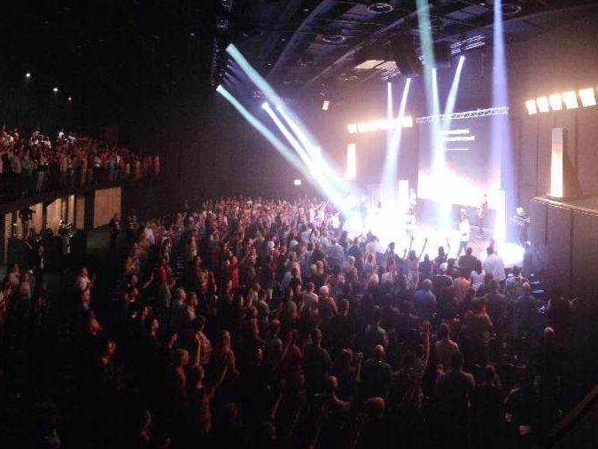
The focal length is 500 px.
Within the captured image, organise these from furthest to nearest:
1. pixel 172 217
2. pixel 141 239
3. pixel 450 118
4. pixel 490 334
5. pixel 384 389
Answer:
pixel 172 217
pixel 450 118
pixel 141 239
pixel 490 334
pixel 384 389

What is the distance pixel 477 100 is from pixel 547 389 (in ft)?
45.0

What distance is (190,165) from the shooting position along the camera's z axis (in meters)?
29.5

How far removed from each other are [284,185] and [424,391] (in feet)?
84.8

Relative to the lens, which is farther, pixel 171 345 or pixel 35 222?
pixel 35 222

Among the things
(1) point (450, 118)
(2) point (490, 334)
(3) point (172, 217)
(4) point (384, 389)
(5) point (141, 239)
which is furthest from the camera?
(3) point (172, 217)

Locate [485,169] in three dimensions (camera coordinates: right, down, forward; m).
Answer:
(6.40, -1.88, 17.33)

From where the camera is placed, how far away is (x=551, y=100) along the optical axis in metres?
13.4

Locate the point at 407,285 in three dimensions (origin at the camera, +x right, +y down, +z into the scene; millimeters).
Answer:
(1885, 1061, 8758)

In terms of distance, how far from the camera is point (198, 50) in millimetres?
13781

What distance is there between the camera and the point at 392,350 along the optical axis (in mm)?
6163

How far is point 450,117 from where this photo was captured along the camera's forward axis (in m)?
18.7

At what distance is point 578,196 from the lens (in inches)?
490

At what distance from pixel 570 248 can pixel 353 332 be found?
7349 millimetres

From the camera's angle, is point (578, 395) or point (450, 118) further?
point (450, 118)

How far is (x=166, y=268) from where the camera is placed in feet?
28.1

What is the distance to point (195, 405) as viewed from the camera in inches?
174

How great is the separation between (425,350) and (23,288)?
6.75 metres

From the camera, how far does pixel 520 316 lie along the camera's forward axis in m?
7.21

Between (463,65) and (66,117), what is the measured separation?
18.0 m

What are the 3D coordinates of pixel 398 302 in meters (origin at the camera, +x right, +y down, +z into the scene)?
(1.54, 1.20, 7.77)

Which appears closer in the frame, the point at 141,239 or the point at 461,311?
the point at 461,311

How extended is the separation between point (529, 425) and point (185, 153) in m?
26.4
